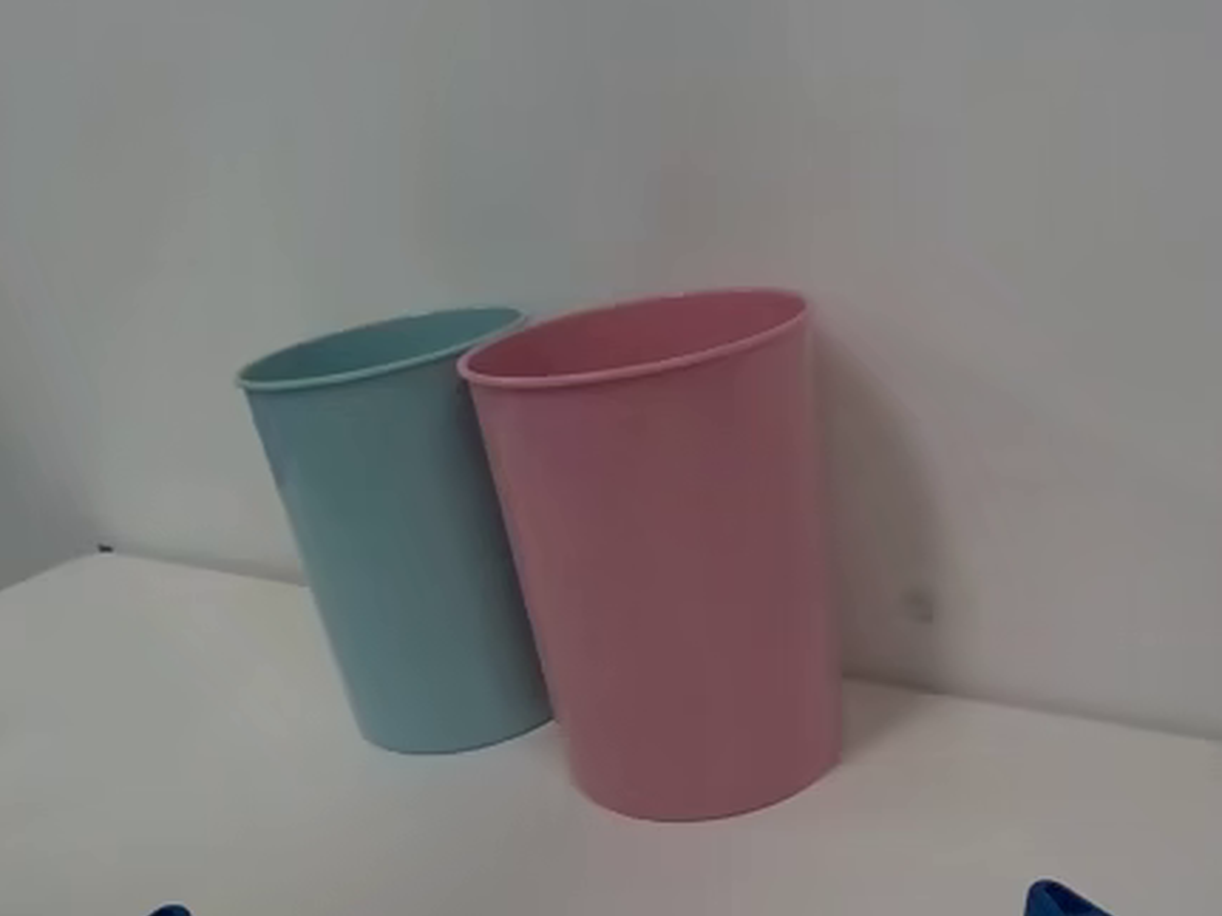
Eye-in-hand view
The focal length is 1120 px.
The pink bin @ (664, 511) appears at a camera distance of 0.470 m.
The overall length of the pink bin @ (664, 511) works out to 0.267 m.
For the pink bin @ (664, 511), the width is 0.142 m.
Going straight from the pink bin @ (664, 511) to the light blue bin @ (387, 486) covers 0.167 m.
